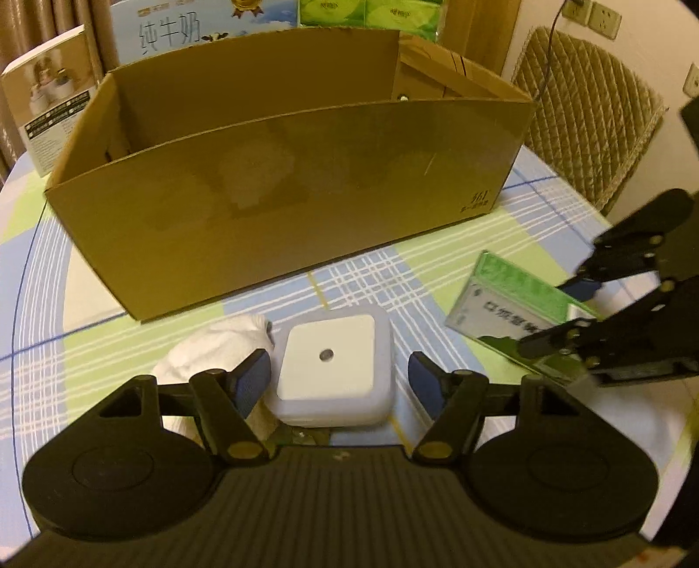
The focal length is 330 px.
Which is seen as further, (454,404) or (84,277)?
(84,277)

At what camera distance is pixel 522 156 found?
38.7 centimetres

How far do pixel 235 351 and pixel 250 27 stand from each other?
44.3 cm

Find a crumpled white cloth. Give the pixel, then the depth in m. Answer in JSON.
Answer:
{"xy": [209, 349], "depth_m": 0.159}

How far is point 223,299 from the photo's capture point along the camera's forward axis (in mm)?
228

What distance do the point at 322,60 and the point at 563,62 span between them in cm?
69.5

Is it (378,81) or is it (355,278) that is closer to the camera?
(355,278)

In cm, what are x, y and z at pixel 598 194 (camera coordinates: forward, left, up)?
(59.7, -63.4, 20.7)

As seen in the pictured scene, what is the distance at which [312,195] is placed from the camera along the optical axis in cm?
18.6

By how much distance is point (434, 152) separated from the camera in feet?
0.651

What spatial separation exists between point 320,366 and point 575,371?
0.172m

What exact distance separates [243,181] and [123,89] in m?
0.226

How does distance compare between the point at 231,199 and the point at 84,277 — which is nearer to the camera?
the point at 231,199

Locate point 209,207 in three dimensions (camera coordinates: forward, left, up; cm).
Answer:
(16.1, 7.0, 3.8)

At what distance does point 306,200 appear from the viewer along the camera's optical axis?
18.8cm

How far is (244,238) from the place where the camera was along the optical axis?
0.628 feet

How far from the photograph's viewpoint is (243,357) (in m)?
0.154

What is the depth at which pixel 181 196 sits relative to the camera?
0.482ft
